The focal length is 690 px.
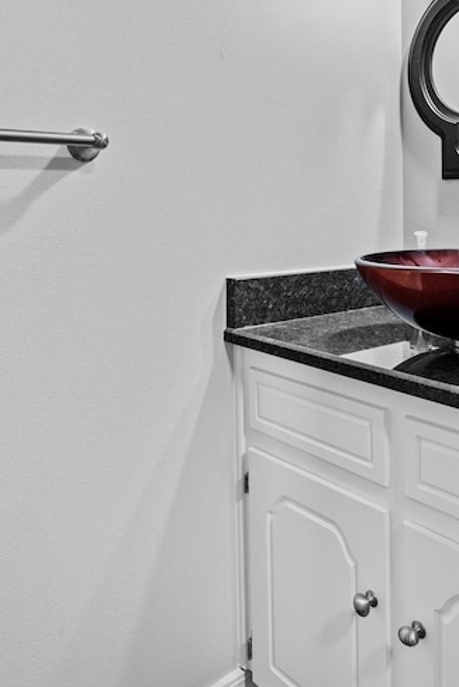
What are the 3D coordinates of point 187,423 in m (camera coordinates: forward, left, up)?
(1.42, 0.08, -0.15)

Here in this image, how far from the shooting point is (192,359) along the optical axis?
1.40 meters

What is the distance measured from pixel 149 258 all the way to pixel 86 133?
269 mm

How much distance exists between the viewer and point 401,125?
1.66 metres

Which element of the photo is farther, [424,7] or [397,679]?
[424,7]

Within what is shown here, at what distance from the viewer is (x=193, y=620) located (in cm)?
150

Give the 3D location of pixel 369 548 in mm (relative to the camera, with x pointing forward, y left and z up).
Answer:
(1185, -232, -326)

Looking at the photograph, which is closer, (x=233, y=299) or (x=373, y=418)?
(x=373, y=418)

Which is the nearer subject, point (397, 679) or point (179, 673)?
point (397, 679)

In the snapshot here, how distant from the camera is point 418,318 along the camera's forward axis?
1.08 meters

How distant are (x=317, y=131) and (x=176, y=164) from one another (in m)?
0.38

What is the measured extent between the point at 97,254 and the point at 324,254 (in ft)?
1.83

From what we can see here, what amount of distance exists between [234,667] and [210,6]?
136 cm

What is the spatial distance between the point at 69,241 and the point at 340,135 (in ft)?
2.28

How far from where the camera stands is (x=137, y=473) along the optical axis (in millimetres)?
1365

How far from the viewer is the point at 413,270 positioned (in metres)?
1.02

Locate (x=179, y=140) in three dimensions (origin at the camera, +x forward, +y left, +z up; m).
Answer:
(1.30, 0.10, 0.39)

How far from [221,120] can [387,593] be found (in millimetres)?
899

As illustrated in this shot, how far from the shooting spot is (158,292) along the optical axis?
1.32 meters

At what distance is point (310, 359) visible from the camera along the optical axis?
120 centimetres

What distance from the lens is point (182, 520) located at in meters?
1.45
